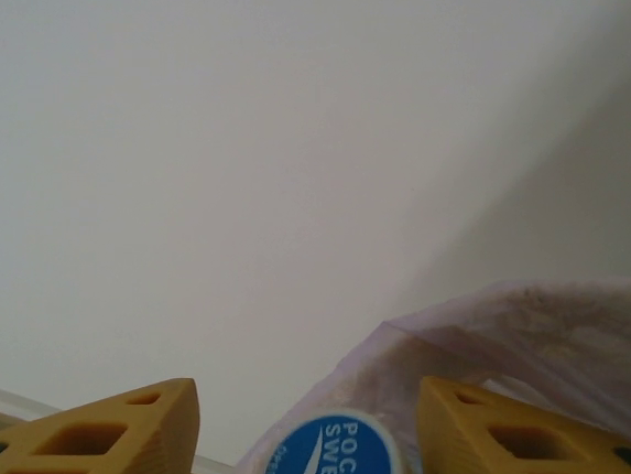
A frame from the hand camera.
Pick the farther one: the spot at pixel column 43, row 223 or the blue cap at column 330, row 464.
It's the spot at pixel column 43, row 223.

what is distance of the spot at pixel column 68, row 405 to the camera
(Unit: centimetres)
56.6 cm.

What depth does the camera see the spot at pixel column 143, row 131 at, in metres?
Depth: 0.296 m.

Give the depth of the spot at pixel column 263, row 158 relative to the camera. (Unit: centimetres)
It's about 30.1 cm away.

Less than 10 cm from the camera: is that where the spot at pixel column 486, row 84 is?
nope

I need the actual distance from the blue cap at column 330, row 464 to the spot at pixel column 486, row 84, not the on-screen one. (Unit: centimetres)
Looks like 24.4 cm.

